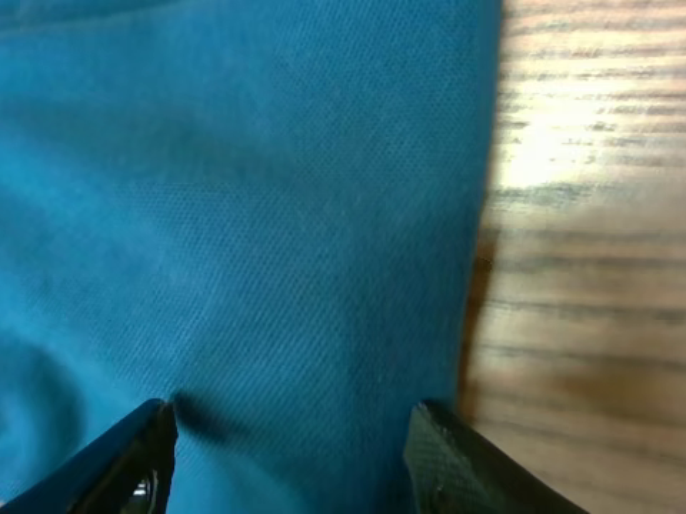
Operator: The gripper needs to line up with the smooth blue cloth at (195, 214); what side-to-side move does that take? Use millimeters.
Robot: 25 mm left
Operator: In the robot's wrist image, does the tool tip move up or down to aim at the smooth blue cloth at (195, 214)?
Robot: up
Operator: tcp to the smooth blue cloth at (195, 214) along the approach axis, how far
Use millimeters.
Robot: approx. 44 mm
